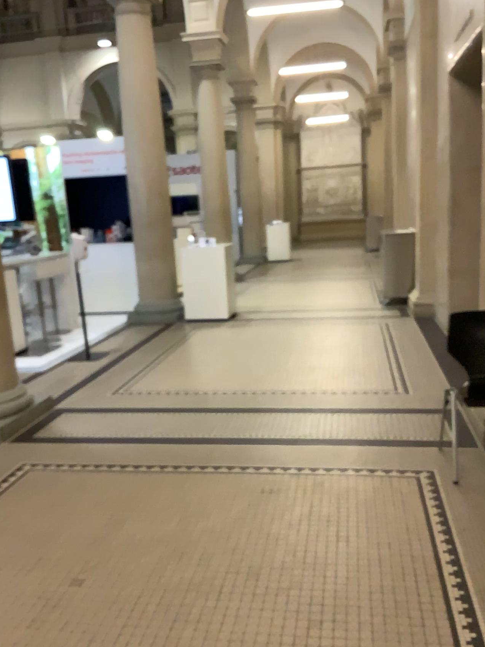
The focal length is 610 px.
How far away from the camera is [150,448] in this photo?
388 cm

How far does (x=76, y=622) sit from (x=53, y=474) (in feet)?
4.62

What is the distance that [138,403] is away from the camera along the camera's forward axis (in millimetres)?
4731

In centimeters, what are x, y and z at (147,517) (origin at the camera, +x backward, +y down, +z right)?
(-301, 95, -47)

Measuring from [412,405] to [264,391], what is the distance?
114 centimetres

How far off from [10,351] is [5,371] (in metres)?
0.33

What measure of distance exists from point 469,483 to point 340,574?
41.7 inches

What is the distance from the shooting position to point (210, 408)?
4.57 meters

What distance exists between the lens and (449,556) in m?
2.50

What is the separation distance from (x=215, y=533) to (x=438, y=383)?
2633 mm

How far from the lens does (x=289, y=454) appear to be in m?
3.66

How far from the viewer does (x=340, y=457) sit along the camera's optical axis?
3.58 meters

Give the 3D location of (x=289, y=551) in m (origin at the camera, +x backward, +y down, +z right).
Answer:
(-2.64, 0.98, 0.20)

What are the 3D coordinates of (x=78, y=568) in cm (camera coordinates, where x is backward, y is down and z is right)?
(-260, 103, -69)

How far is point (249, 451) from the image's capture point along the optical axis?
374cm

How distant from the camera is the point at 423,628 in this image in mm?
2121

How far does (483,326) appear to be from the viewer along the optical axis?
3.45 metres
